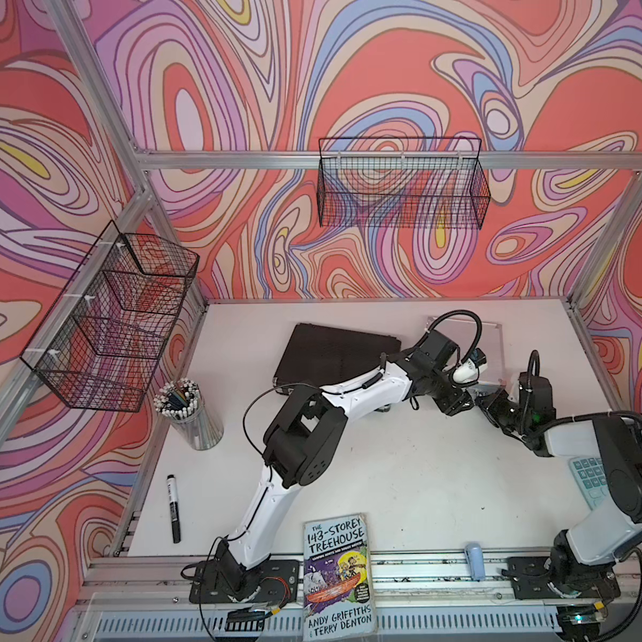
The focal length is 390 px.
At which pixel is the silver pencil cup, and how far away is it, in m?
(186, 409), 0.790 m
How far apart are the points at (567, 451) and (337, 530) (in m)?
0.459
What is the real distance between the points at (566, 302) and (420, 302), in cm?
47.0
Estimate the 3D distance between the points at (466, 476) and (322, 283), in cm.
68.6
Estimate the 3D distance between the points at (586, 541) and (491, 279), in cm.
77.3
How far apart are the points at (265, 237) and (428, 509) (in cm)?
81.0
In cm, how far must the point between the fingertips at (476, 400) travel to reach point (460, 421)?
6.9
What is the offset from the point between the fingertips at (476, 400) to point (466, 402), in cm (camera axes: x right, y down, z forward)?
-6.2, -2.1, -15.2
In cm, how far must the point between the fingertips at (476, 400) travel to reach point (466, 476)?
19.1
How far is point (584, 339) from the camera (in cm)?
116.7
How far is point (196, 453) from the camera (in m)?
0.907
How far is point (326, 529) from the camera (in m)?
0.786
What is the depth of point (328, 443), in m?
0.533
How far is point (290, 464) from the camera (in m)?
0.551
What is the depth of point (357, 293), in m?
1.250
